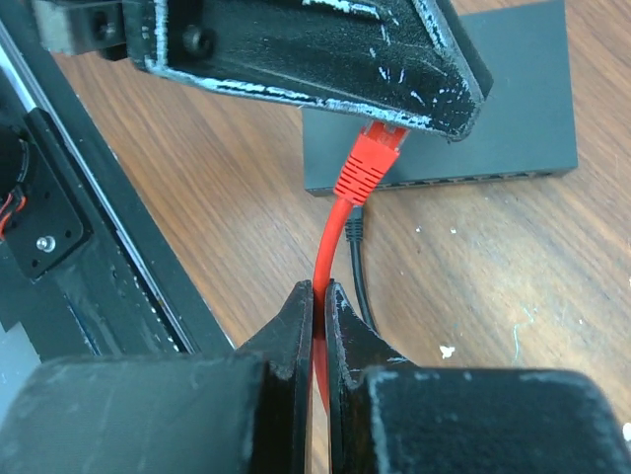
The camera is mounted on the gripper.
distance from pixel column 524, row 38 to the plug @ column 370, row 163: 17.3 cm
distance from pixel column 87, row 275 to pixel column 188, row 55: 27.6 cm
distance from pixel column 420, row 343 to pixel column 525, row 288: 7.3 cm
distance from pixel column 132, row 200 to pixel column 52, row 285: 9.9 cm
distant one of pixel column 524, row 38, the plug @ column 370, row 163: pixel column 524, row 38
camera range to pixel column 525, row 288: 23.8 cm
